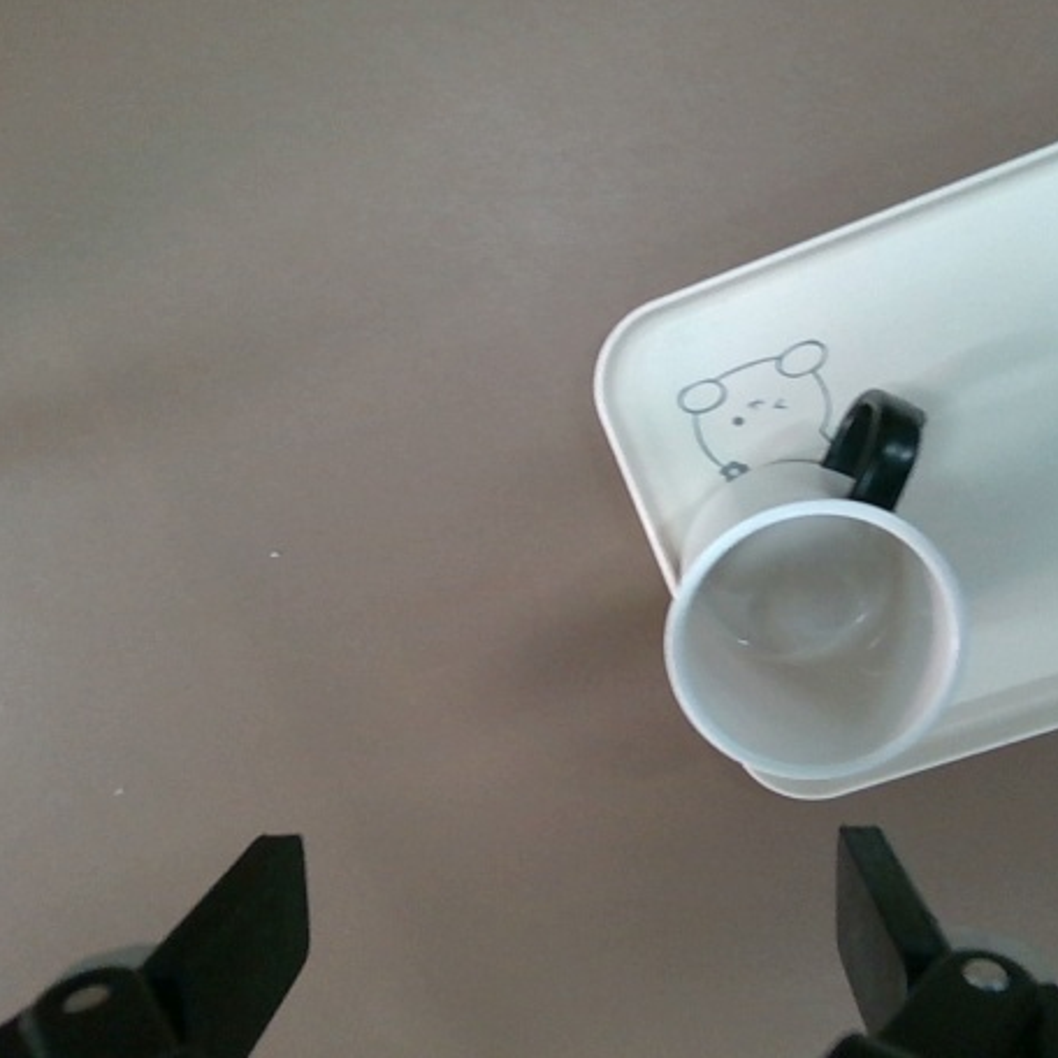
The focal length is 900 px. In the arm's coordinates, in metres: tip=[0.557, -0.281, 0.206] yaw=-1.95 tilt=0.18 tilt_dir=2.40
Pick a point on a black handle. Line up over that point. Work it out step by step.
Black handle: at (875, 444)
Spot straight below the gripper: (641, 530)
Offset right in the image ≈ 0.079 m
Offset up in the image ≈ 0.049 m
Image right, in the arm's axes = (cos(yaw), sin(yaw)) = (cos(-1.95), sin(-1.95)) = (-0.370, -0.929)
Image up, in the arm's axes = (-sin(yaw), cos(yaw)) = (0.929, -0.370)
Move = offset right · image right + offset up · image up = 0.079 · (-0.370, -0.929) + 0.049 · (0.929, -0.370) = (0.016, -0.092) m
Goal = tip + move = (0.557, -0.281) + (0.016, -0.092) = (0.573, -0.373) m
Length of the move = √(0.016² + (-0.092)²) = 0.093 m
Lined up before moving (within 0.02 m)? 0.093 ≥ 0.02, so no
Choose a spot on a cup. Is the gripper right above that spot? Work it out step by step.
Cup: at (815, 639)
Spot straight below the gripper: (641, 530)
Offset right in the image ≈ 0.072 m
Offset up in the image ≈ -0.046 m
Image right, in the arm's axes = (cos(yaw), sin(yaw)) = (cos(-1.95), sin(-1.95)) = (-0.370, -0.929)
Image up, in the arm's axes = (-sin(yaw), cos(yaw)) = (0.929, -0.370)
Move = offset right · image right + offset up · image up = 0.072 · (-0.370, -0.929) + (-0.046) · (0.929, -0.370) = (-0.069, -0.050) m
Goal = tip + move = (0.557, -0.281) + (-0.069, -0.050) = (0.488, -0.331) m
Length of the move = √((-0.069)² + (-0.050)²) = 0.085 m
Lined up (within 0.02 m)? 0.085 ≥ 0.02, so no
